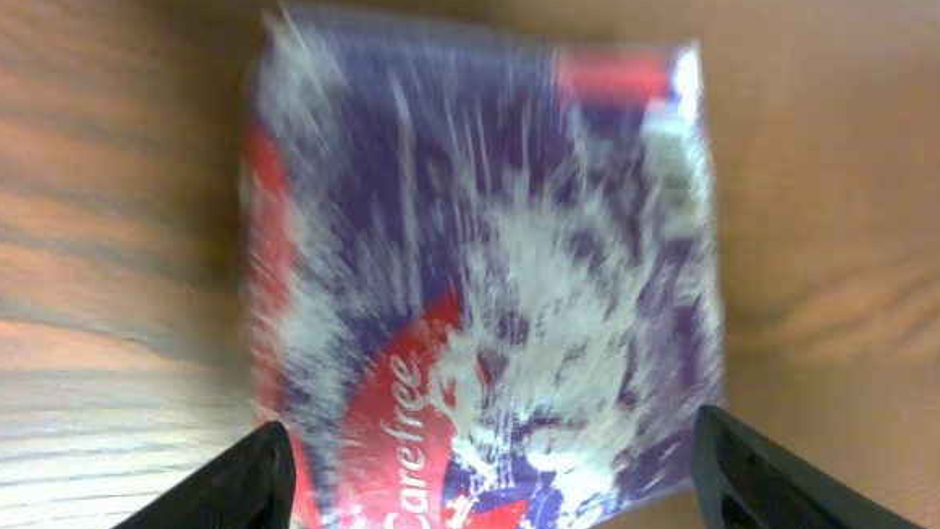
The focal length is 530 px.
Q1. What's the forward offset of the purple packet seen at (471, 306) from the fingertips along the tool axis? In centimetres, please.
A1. 2.3 cm

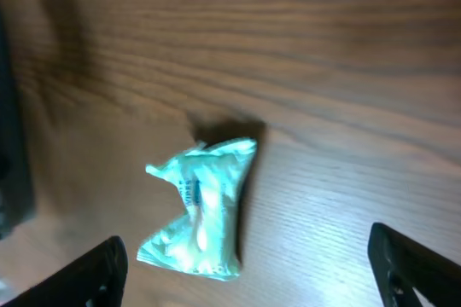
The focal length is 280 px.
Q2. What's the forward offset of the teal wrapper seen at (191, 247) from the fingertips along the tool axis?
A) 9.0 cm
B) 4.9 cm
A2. A)

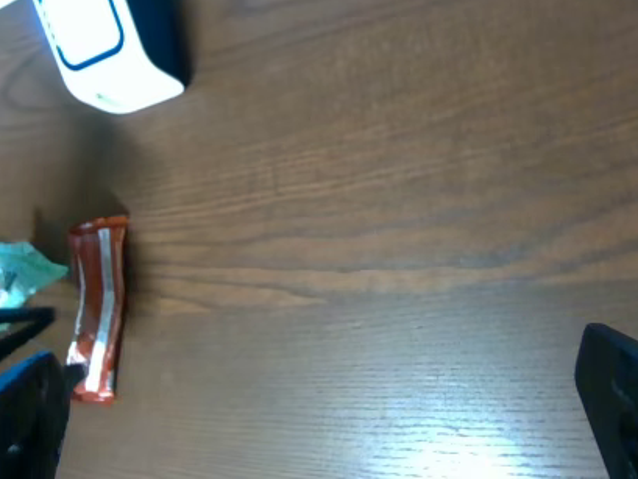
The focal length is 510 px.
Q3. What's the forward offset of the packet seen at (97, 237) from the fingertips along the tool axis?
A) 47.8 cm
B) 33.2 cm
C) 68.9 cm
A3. B)

